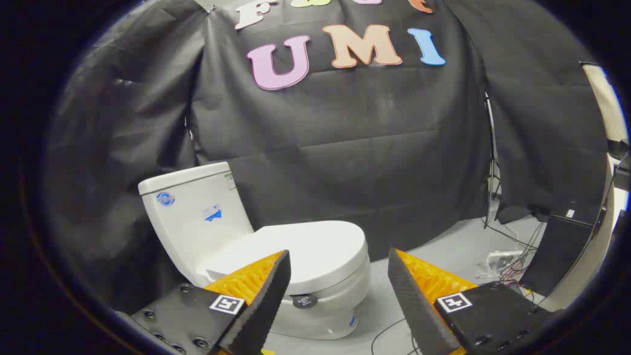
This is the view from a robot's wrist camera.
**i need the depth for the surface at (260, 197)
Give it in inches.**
About 34.7 in.

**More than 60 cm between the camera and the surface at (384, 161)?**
Yep.

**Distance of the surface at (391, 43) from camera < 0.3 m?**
Nope.

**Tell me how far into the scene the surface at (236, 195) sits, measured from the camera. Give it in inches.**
About 27.1 in.

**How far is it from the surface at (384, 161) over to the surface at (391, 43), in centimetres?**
About 65.9 cm.

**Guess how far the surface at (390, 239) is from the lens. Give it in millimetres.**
About 870 mm.

